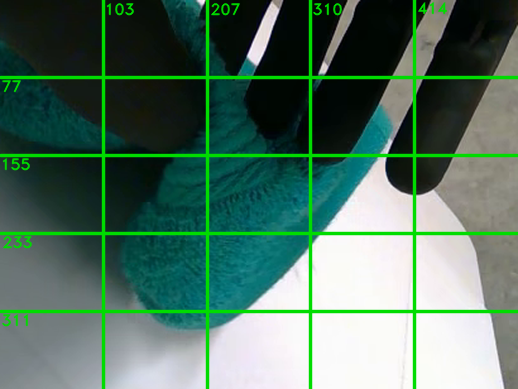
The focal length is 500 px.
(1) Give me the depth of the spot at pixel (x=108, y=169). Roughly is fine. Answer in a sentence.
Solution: From where the picture was taken, the spot at pixel (x=108, y=169) is about 22cm away.
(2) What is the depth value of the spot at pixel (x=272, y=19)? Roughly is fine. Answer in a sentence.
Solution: The z-distance from the camera to the spot at pixel (x=272, y=19) is 56cm.
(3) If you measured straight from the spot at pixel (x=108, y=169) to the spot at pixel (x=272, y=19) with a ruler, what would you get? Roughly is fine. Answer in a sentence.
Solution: The spot at pixel (x=108, y=169) and the spot at pixel (x=272, y=19) sit about 39cm from each other.
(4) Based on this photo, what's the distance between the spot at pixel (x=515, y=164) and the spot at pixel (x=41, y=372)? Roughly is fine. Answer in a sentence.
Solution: The distance separating the spot at pixel (x=515, y=164) and the spot at pixel (x=41, y=372) is roughly 60cm.
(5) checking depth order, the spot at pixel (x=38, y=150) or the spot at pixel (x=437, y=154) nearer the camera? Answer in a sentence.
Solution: Of the spot at pixel (x=38, y=150) and the spot at pixel (x=437, y=154), the shallower in depth is the spot at pixel (x=437, y=154).
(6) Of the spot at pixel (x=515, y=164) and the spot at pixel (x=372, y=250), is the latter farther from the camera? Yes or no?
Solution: no
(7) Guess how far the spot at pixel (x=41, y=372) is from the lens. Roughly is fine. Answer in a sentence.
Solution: The distance from the camera to the spot at pixel (x=41, y=372) is 15cm.
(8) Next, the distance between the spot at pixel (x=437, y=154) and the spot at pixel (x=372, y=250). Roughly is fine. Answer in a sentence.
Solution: Between the spot at pixel (x=437, y=154) and the spot at pixel (x=372, y=250), the distance is 27cm.
